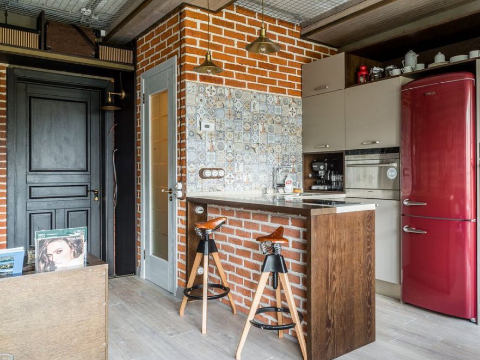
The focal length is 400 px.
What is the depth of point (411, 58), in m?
3.708
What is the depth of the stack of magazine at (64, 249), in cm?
182.7
